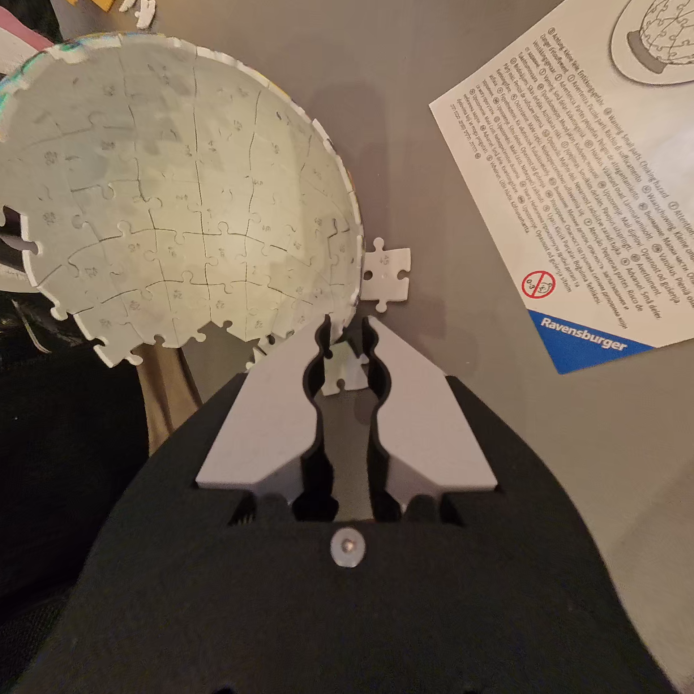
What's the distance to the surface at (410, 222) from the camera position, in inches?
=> around 6.0 inches
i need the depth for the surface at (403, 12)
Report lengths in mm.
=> around 165 millimetres
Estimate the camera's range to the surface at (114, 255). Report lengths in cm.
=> around 13.4 centimetres
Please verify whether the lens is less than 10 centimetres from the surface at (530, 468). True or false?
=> true
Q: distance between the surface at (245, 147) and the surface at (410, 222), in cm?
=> around 8.4 centimetres
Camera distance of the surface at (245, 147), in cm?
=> around 12.2 centimetres
